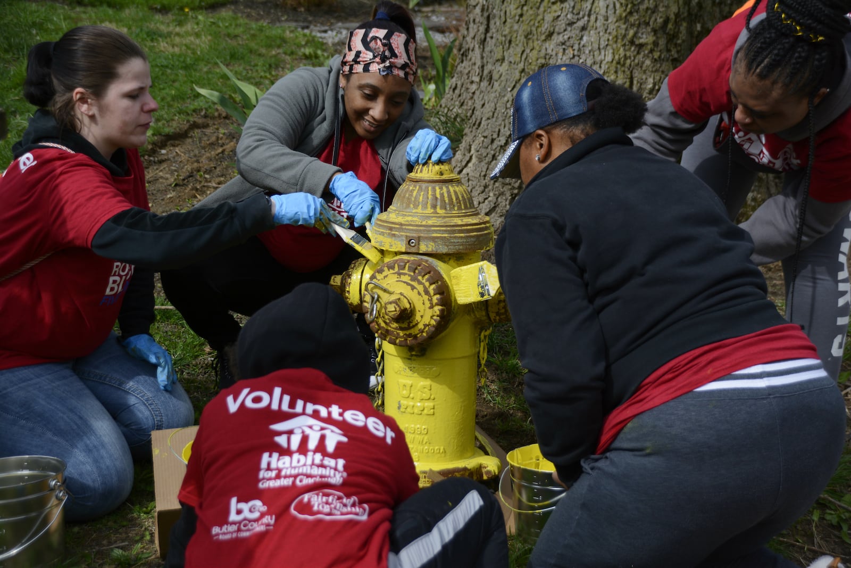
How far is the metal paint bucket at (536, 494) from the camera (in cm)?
223.6
